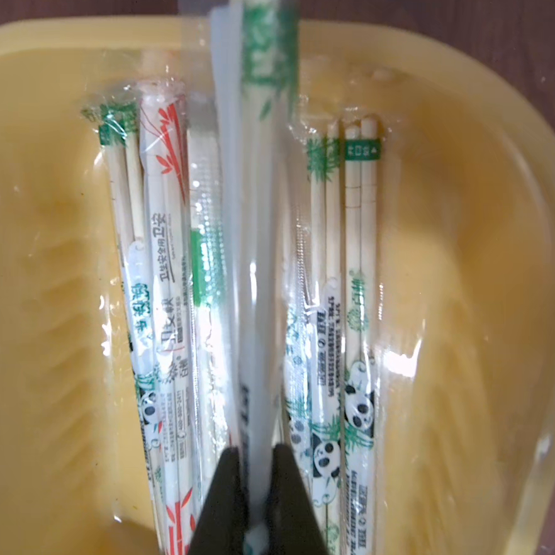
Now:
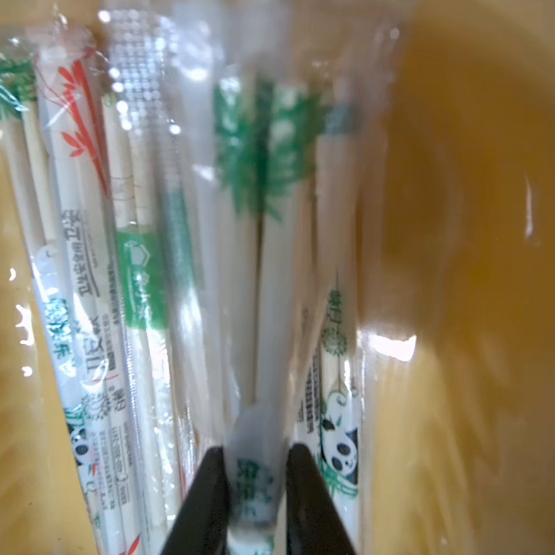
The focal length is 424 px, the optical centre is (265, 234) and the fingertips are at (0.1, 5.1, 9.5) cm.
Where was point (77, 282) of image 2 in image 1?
[158, 270]
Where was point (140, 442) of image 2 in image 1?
[198, 405]
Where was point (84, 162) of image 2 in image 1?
[170, 177]
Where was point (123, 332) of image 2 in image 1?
[191, 312]
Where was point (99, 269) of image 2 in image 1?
[176, 260]
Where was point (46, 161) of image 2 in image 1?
[141, 176]
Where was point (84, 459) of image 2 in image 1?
[151, 418]
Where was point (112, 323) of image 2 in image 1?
[182, 304]
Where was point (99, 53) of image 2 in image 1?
[188, 98]
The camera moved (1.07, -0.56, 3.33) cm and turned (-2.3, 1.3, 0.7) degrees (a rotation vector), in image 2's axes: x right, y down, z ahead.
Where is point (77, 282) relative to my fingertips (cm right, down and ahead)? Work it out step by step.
Match in image 1: (158, 270)
Lens distortion: small
Without the rotation = (158, 270) rotated by (2.3, -1.3, -0.7) degrees = (148, 254)
Disparity in x = 148 - 77 = 71 px
Pixels from centre = 148 - 265 = -117 px
Depth = (focal length * move right - pixels from centre * move ahead) / disparity = (424 * 1.07 - (-117) * 3.33) / 71 = (453.68 - (-389.61)) / 71 = 843.29 / 71 = 11.9 cm
Right of the camera = (x - centre x) * depth / focal length = (77 - 265) * 11.9 / 424 = -5.3 cm
Down from the camera = (y - centre y) * depth / focal length = (282 - 234) * 11.9 / 424 = 1.3 cm
From the fingertips = (right, down, depth) - fingertips = (-5.3, 1.3, 11.9) - (0.1, 5.1, 9.5) = (-5.4, -3.8, 2.4) cm
Between the fingers? no
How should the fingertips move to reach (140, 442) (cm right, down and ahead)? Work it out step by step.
Match in image 1: (198, 405)
Lens distortion: small
Without the rotation = (198, 405) rotated by (2.3, -1.3, -0.7) degrees = (191, 387)
Disparity in y = 387 - 442 = -55 px
Pixels from centre = 387 - 234 = 153 px
Depth = (focal length * move down - pixels from centre * move ahead) / disparity = (424 * (-0.56) - 153 * 3.33) / (-55) = (-237.44 - 509.49) / (-55) = -746.93 / (-55) = 13.6 cm
Right of the camera: about -4.0 cm
Down from the camera: about 6.2 cm
From the fingertips = (right, down, depth) - fingertips = (-4.0, 6.2, 13.6) - (0.1, 5.1, 9.5) = (-4.1, 1.1, 4.1) cm
Between the fingers? no
